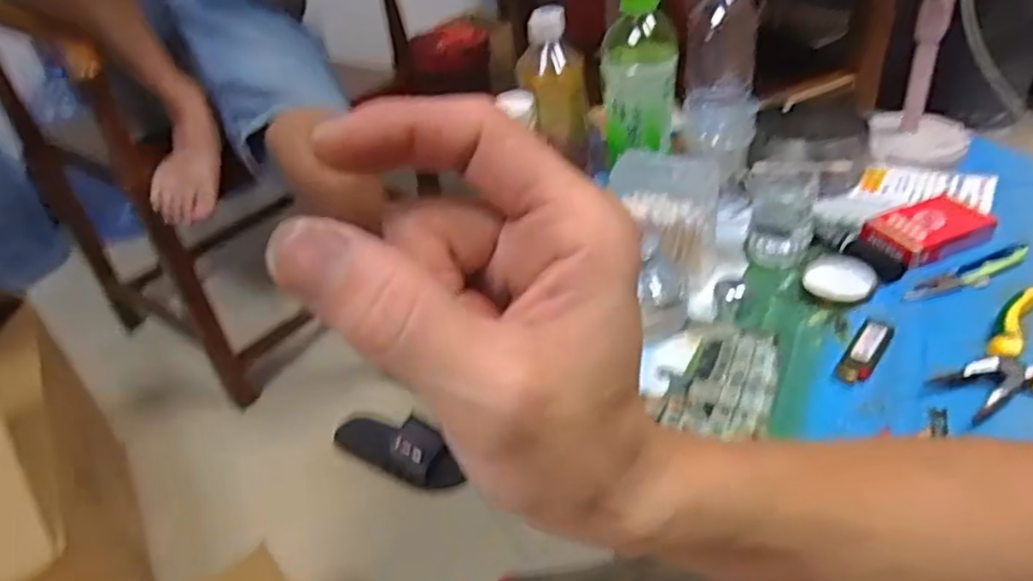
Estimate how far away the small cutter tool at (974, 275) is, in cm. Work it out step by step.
Edges: (905, 301), (1029, 250)
True size across the line of sight ≈ 10.6 cm
Size in the image = √((1029 - 905)² + (301 - 250)²) = 134 px
Focal length ≈ 680 px
Distance from the camera = focal length · true size / size in the image = 680 · 10.6 / 134 = 53.8 cm
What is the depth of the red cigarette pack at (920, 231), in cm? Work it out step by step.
Edges: (877, 247), (990, 214)
True size across the line of sight ≈ 10.0 cm
Size in the image = √((990 - 877)² + (247 - 214)²) = 118 px
Distance from the camera = focal length · true size / size in the image = 680 · 10.0 / 118 = 57.6 cm
